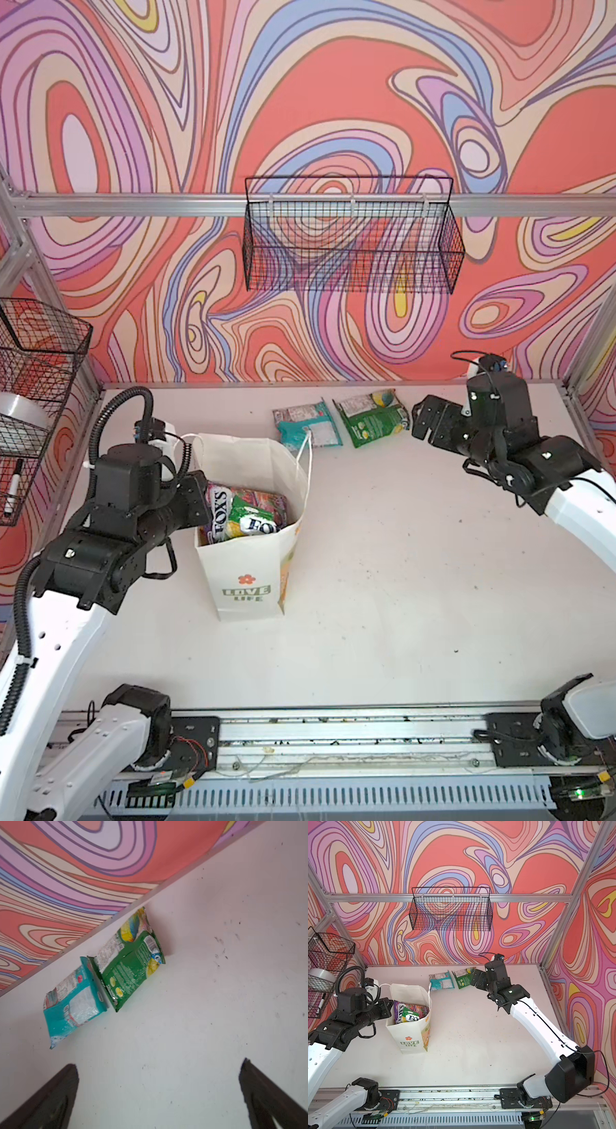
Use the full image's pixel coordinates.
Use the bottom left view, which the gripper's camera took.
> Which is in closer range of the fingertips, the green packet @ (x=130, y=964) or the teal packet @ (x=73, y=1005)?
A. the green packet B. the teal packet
A
